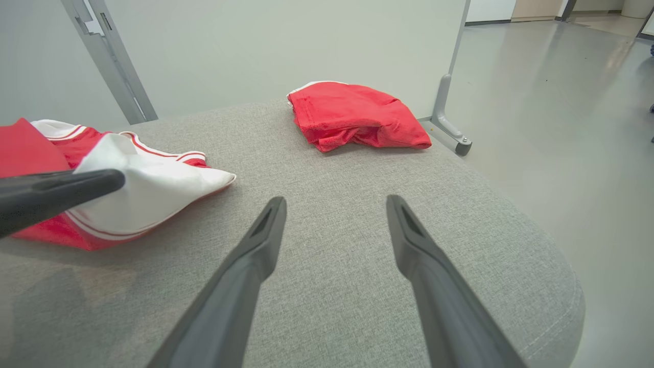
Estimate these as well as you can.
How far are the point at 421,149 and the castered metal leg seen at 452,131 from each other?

Approximately 763 millimeters.

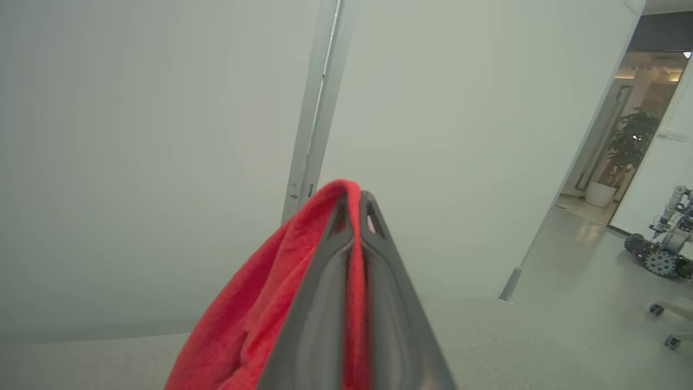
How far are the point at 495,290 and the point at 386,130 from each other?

Approximately 867 millimeters.

